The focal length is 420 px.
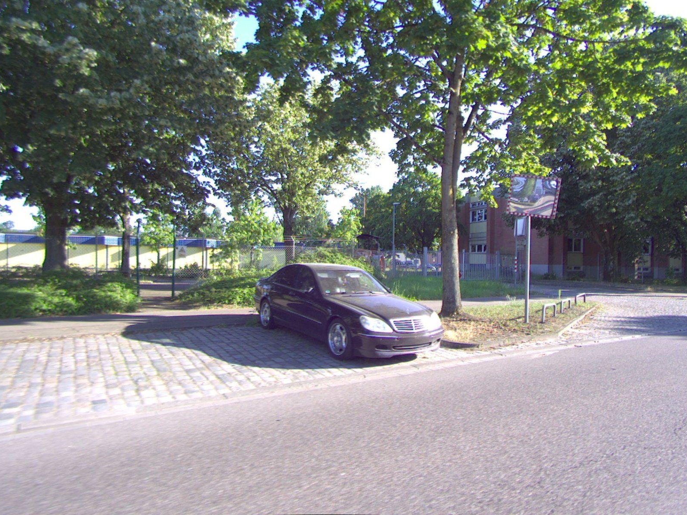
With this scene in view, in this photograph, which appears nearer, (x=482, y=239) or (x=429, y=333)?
(x=429, y=333)

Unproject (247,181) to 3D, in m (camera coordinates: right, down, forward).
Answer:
(-4.56, -3.45, 19.82)

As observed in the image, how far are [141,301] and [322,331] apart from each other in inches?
273

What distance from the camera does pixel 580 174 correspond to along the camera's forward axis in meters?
30.6

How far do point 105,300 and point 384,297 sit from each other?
7628 millimetres

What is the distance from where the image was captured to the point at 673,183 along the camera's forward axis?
21789mm

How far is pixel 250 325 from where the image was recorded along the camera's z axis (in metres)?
9.29

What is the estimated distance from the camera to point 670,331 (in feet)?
33.4

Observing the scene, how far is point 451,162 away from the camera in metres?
10.6

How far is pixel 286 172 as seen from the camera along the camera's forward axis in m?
16.6

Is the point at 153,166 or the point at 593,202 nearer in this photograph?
the point at 153,166

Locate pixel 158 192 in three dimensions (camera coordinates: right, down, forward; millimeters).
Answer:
(-7733, -2588, 17380)

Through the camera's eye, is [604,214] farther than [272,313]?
Yes

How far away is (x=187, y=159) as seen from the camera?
52.9ft

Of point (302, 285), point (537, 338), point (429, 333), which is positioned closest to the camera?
point (429, 333)

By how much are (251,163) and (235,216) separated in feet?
79.9

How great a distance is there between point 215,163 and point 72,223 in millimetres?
7439

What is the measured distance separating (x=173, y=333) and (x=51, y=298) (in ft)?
14.2

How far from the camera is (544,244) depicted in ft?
140

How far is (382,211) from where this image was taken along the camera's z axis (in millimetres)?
53665

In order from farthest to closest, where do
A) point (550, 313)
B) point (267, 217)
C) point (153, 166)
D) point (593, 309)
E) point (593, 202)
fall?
point (267, 217)
point (593, 202)
point (153, 166)
point (593, 309)
point (550, 313)

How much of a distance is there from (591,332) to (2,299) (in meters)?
13.5

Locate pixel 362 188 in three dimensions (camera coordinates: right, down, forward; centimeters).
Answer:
(81, -286, 1826)
